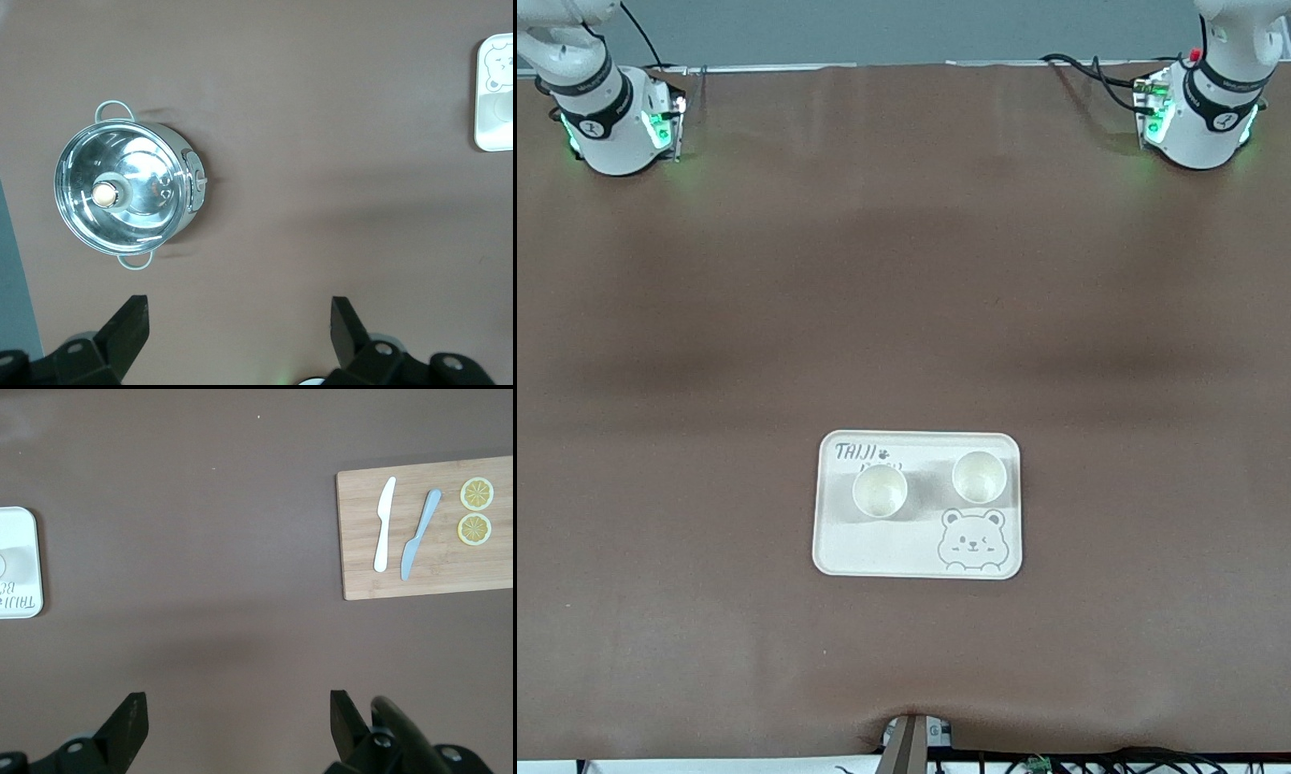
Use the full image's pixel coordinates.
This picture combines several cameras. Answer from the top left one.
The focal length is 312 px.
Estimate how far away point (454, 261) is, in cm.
67.2
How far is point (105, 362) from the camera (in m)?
0.11
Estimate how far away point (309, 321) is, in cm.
71.1
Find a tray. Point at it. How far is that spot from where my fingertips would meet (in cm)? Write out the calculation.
Where the fingertips would meet: pixel (239, 313), depth ≈ 16.4 cm
Tray: pixel (493, 96), depth ≈ 61.4 cm
Forward = object depth − fingertip depth = 61.4 − 16.4 = 45.0 cm
Right of the fingertips ≈ 47.7 cm
Down from the fingertips ≈ -26.0 cm
Distance = √(forward² + right² + down²) = √(45.0² + 47.7² + (-26.0)²) = 70.5 cm
